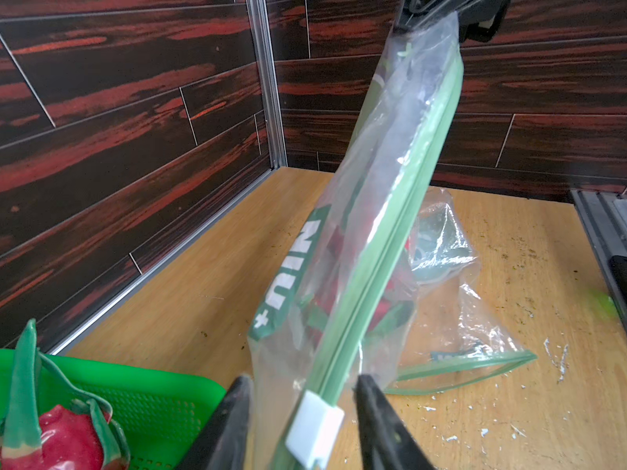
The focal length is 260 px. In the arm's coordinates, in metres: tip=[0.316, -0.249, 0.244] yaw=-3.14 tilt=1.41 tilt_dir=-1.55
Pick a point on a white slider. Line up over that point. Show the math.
White slider: pixel (315, 431)
Going straight down, the gripper lands at: (297, 387)
Error right in the picture ≈ 0.006 m
Error up in the picture ≈ -0.015 m
Picture right, in the arm's axes = (cos(yaw), sin(yaw)) = (cos(-3.14), sin(-3.14)) = (-1.000, -0.002)
Picture up, in the arm's axes = (-sin(yaw), cos(yaw)) = (0.002, -1.000)
Move = error right × picture right + error up × picture up = 0.006 × (-1.000, -0.002) + (-0.015) × (0.002, -1.000) = (-0.006, 0.015) m
Target = tip + move = (0.316, -0.249) + (-0.006, 0.015) = (0.310, -0.234) m
Length of the move = √((-0.006)² + 0.015²) = 0.016 m
Lined up already (within 0.02 m)? 0.016 < 0.02, so yes
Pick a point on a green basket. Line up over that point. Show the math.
Green basket: pixel (156, 374)
Going straight down, the gripper lands at: (297, 387)
Error right in the picture ≈ -0.157 m
Error up in the picture ≈ 0.086 m
Picture right, in the arm's axes = (cos(yaw), sin(yaw)) = (cos(-3.14), sin(-3.14)) = (-1.000, -0.002)
Picture up, in the arm's axes = (-sin(yaw), cos(yaw)) = (0.002, -1.000)
Move = error right × picture right + error up × picture up = -0.157 × (-1.000, -0.002) + 0.086 × (0.002, -1.000) = (0.157, -0.086) m
Target = tip + move = (0.316, -0.249) + (0.157, -0.086) = (0.473, -0.335) m
Length of the move = √(0.157² + (-0.086)²) = 0.179 m
Lined up already (within 0.02 m)? 0.179 ≥ 0.02, so no
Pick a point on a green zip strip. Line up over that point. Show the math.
Green zip strip: pixel (392, 227)
Going straight down, the gripper lands at: (297, 387)
Error right in the picture ≈ 0.042 m
Error up in the picture ≈ 0.038 m
Picture right, in the arm's axes = (cos(yaw), sin(yaw)) = (cos(-3.14), sin(-3.14)) = (-1.000, -0.002)
Picture up, in the arm's axes = (-sin(yaw), cos(yaw)) = (0.002, -1.000)
Move = error right × picture right + error up × picture up = 0.042 × (-1.000, -0.002) + 0.038 × (0.002, -1.000) = (-0.042, -0.038) m
Target = tip + move = (0.316, -0.249) + (-0.042, -0.038) = (0.274, -0.287) m
Length of the move = √((-0.042)² + (-0.038)²) = 0.057 m
Lined up already (within 0.02 m)? 0.057 ≥ 0.02, so no
